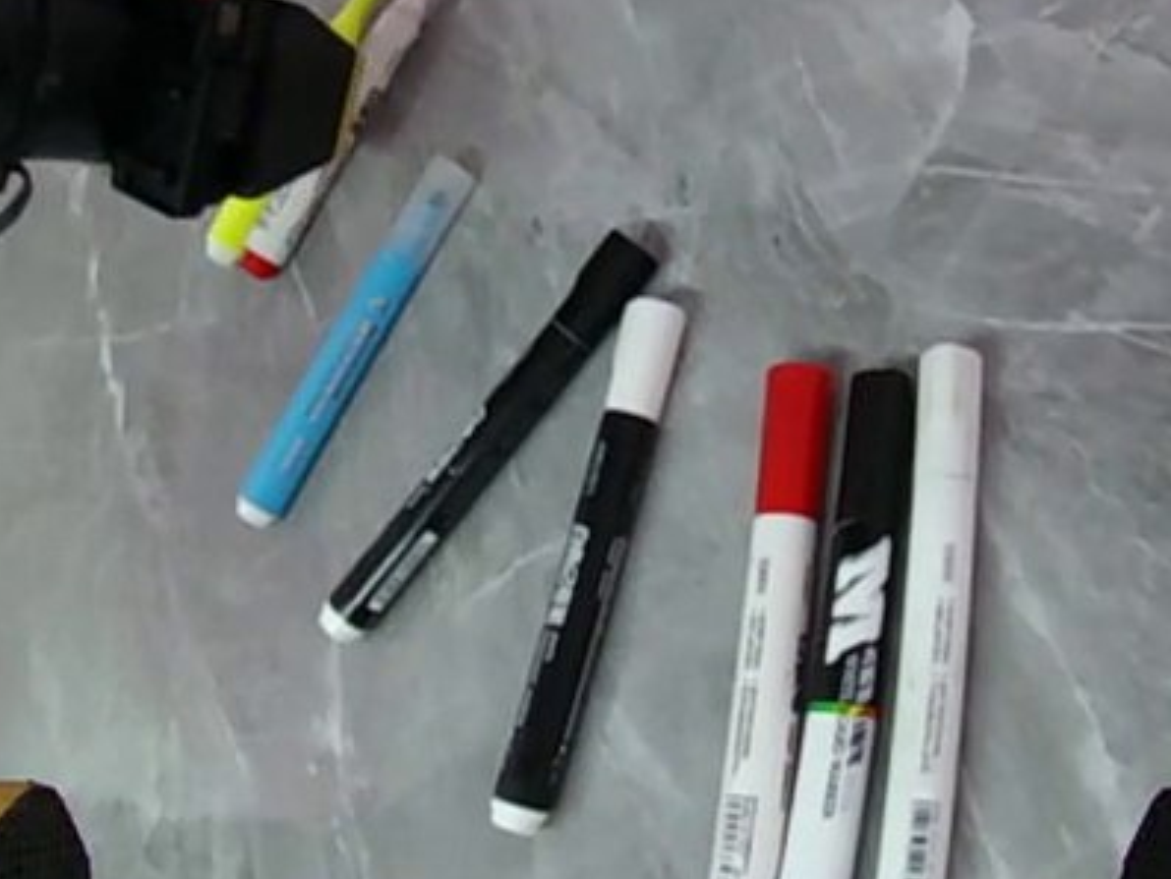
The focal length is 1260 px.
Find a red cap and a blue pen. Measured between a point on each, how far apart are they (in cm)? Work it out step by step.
Red cap: pixel (794, 417), depth ≈ 29.8 cm
Blue pen: pixel (355, 343), depth ≈ 39.3 cm
Gap across the image ≈ 12.5 cm
Depth gap = 39.3 - 29.8 = 9.5 cm
Straight-line distance = √(gap across the image² + depth gap²) = √(12.5² + 9.5²) = 15.7 cm
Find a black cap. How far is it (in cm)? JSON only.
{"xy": [880, 420], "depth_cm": 28.7}
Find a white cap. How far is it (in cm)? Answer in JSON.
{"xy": [951, 393], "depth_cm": 28.0}
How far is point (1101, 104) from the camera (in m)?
0.301
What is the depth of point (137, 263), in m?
0.492
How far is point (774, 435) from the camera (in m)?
0.298
